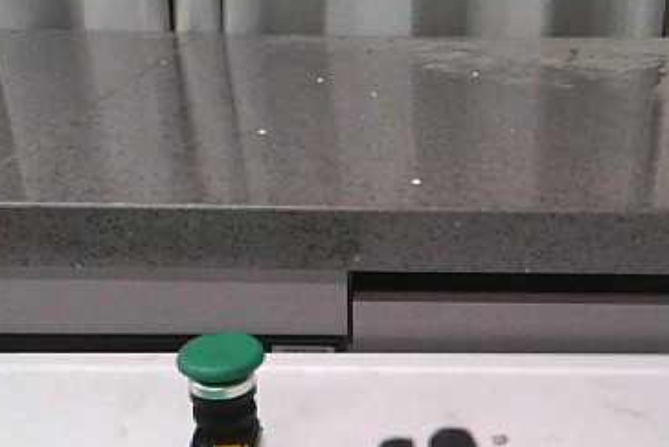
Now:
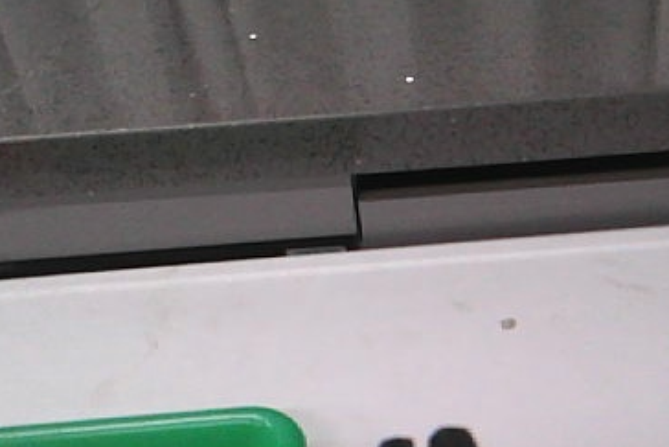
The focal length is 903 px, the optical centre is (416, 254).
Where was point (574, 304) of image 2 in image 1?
[570, 424]
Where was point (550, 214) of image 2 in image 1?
[548, 331]
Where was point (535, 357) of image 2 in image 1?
out of view
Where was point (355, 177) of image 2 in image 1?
[352, 274]
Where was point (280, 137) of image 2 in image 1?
[280, 226]
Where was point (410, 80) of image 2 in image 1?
[417, 182]
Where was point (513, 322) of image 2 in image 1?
[505, 439]
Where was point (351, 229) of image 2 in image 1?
[343, 329]
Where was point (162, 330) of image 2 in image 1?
[133, 416]
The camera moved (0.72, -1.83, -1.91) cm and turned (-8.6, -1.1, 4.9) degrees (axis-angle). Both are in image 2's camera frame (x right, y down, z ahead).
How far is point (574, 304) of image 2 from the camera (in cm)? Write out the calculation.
Match in image 1: (570, 424)
Lens distortion: small
Corrected for the turn = (570, 424) rotated by (8.6, 1.1, -4.9) degrees = (593, 273)
Shift in y = 273 − 304 = -31 px
Pixels from centre = 273 − 254 = 19 px
Depth = (focal length × move down − pixels from centre × move ahead) / shift = (903 × (-1.83) − 19 × (-1.91)) / (-31) = (-1652.49 − (-36.29)) / (-31) = -1616.2 / (-31) = 52.1 cm
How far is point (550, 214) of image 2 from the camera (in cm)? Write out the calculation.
Match in image 1: (548, 331)
Lens distortion: small
Corrected for the turn = (548, 331) rotated by (8.6, 1.1, -4.9) degrees = (566, 183)
Shift in y = 183 − 214 = -31 px
Pixels from centre = 183 − 254 = -71 px
Depth = (focal length × move down − pixels from centre × move ahead) / shift = (903 × (-1.83) − (-71) × (-1.91)) / (-31) = (-1652.49 − 135.61) / (-31) = -1788.1 / (-31) = 57.7 cm
